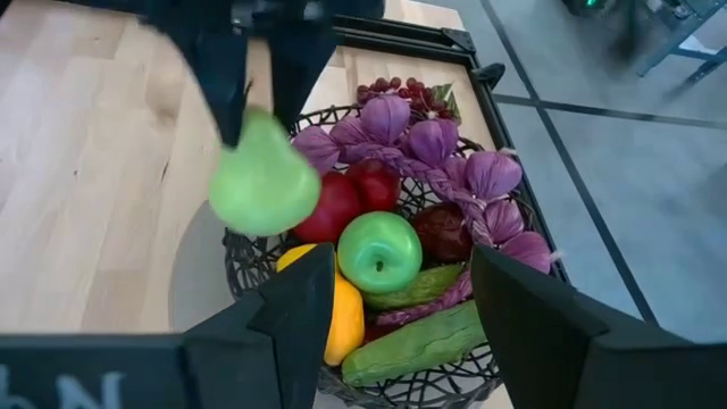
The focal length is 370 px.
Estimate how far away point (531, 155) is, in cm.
194.3
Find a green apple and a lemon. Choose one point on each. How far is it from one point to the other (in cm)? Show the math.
Green apple: pixel (381, 250), depth: about 33.2 cm
Lemon: pixel (342, 322), depth: about 31.4 cm
Difference across the image: about 6.8 cm
Depth difference = 33.2 - 31.4 = 1.8 cm
Distance = sqrt(difference across the image^2 + depth difference^2) = sqrt(6.8^2 + 1.8^2) = 7.0 cm
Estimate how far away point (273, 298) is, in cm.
7.3
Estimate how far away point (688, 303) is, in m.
1.65
